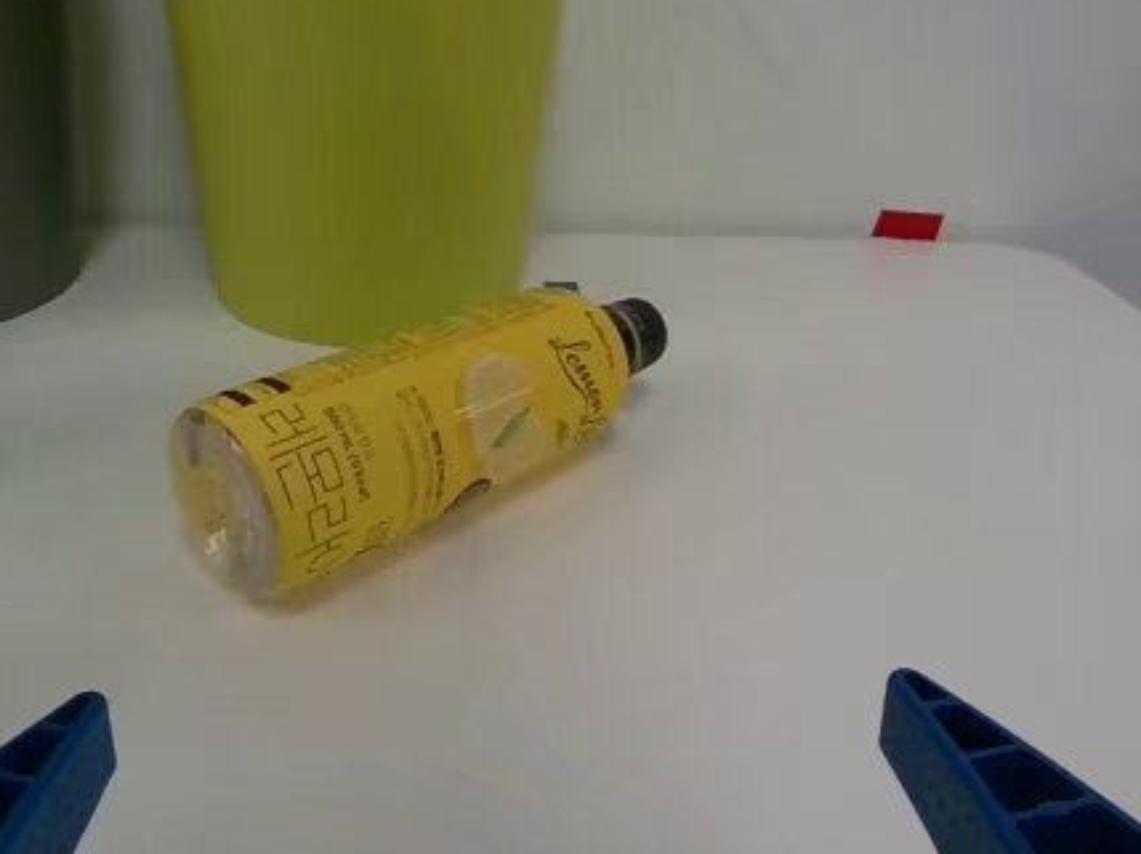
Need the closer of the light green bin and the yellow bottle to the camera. yellow bottle
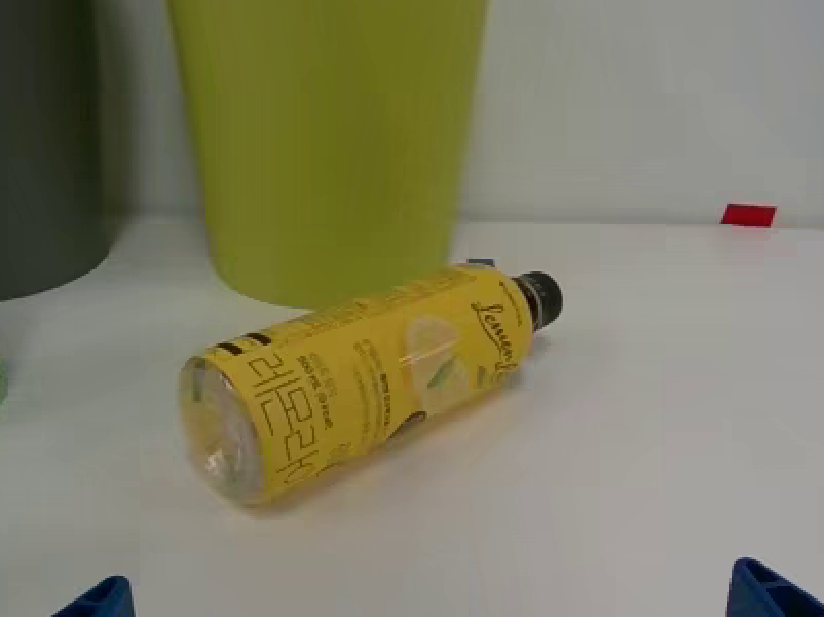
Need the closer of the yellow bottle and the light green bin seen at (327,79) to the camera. yellow bottle
